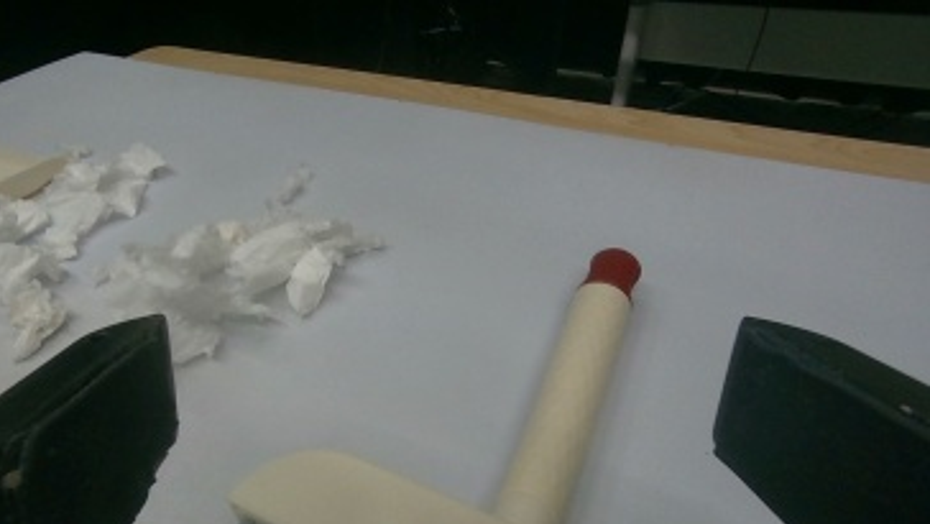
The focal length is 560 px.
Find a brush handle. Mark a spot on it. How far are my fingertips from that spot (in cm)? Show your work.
Where the fingertips would meet: at (431, 338), depth ≈ 11.2 cm
Brush handle: at (540, 479), depth ≈ 17.2 cm
Forward = object depth - fingertip depth = 17.2 - 11.2 = 6.0 cm
Right of the fingertips ≈ 3.8 cm
Down from the fingertips ≈ 4.7 cm
Straight-line distance = √(forward² + right² + down²) = √(6.0² + 3.8² + 4.7²) = 8.5 cm
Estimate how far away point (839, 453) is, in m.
0.068
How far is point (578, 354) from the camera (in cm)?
20.7
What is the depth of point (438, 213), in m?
0.315
